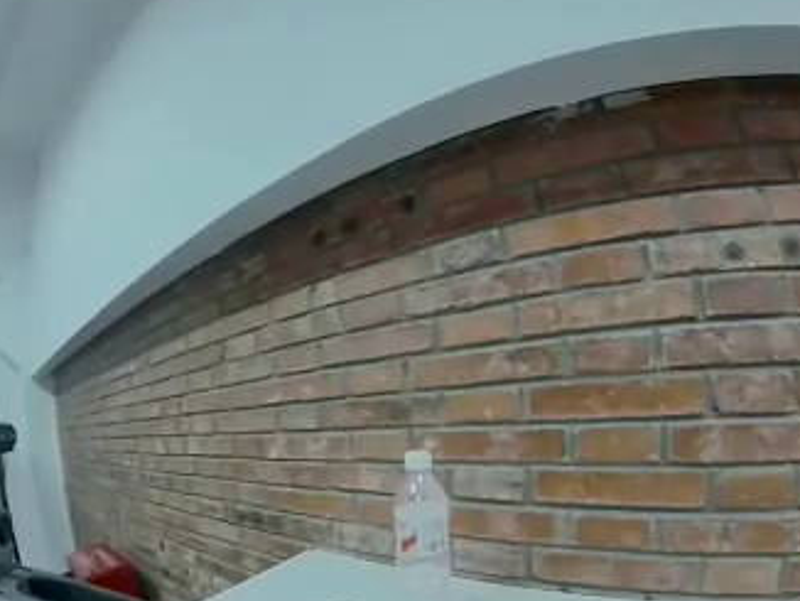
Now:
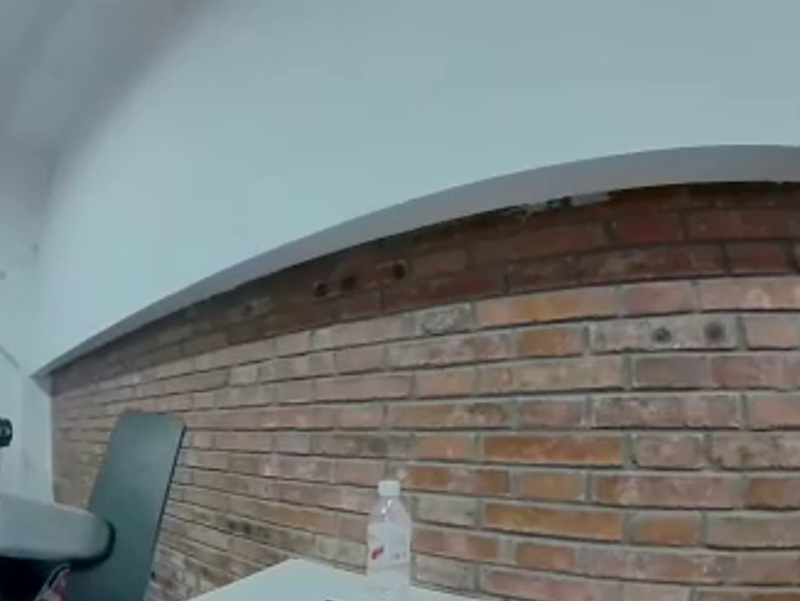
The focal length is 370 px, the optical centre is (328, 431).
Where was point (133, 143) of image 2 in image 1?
[109, 120]
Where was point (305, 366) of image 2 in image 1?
[307, 328]
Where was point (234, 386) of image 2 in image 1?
[231, 360]
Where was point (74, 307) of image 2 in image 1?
[65, 299]
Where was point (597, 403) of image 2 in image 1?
[667, 338]
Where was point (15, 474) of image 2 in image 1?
[25, 481]
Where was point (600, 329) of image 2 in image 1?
[659, 248]
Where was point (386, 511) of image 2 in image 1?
[416, 489]
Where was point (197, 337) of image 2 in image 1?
[189, 312]
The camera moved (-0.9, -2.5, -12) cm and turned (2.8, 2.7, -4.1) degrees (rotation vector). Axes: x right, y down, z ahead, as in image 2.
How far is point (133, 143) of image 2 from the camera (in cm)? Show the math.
Match in image 1: (109, 120)
Lens distortion: too large to triangulate
Estimated depth ~ 120.8 cm
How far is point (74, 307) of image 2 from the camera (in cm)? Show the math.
Match in image 1: (65, 299)
Lens distortion: too large to triangulate
Estimated depth ~ 150.6 cm
